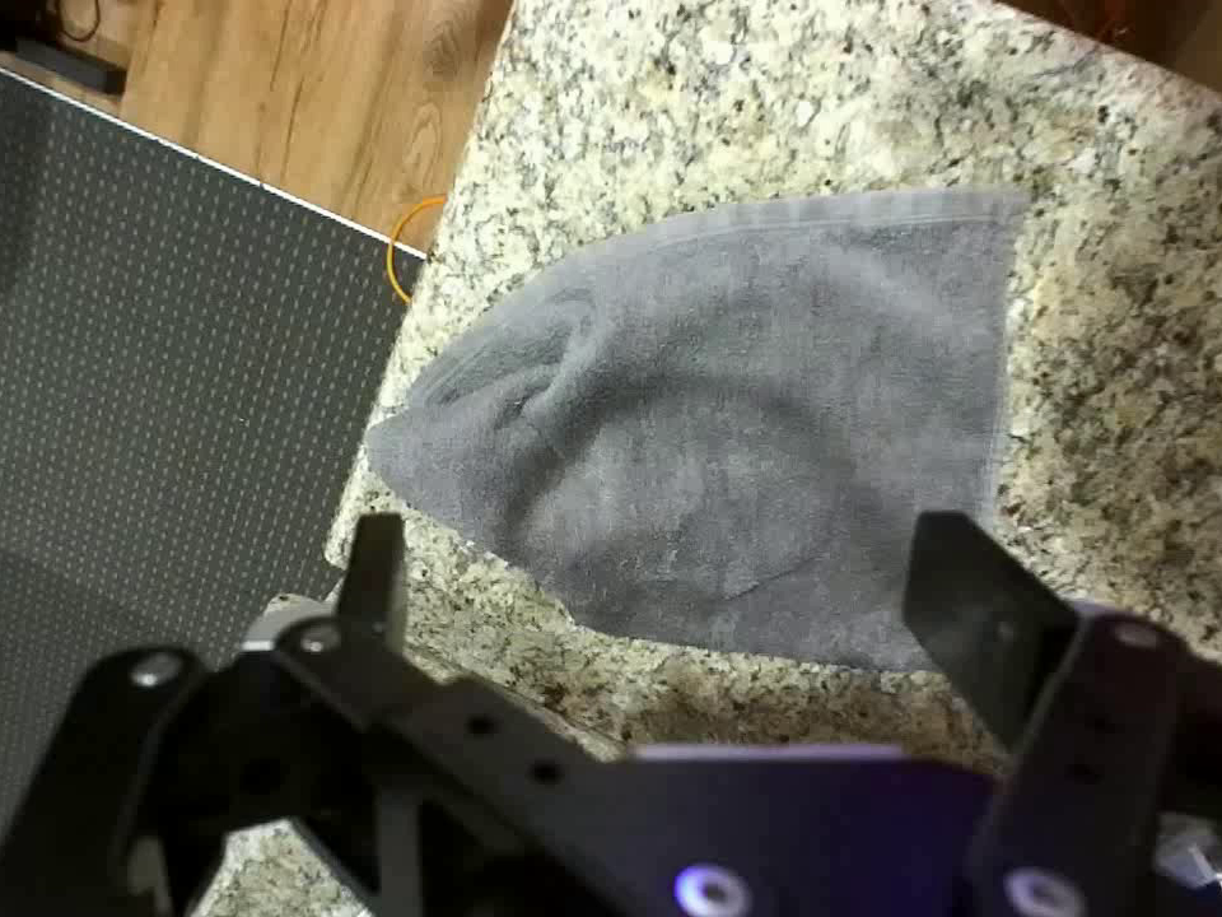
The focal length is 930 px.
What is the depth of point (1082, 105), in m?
0.495
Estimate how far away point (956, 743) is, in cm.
65.0
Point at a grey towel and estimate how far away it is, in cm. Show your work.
Pixel: (763, 406)
Endpoints: (414, 383), (1005, 435)
Size in the image = sqrt((1005 - 414)^2 + (435 - 383)^2) = 593 px
Actual size: about 37.2 cm
Distance from the camera = focal length * actual size / size in the image = 930 * 37.2 / 593 = 58.3 cm
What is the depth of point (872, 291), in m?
0.552
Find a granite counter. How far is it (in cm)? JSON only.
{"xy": [1132, 382], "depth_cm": 53.9}
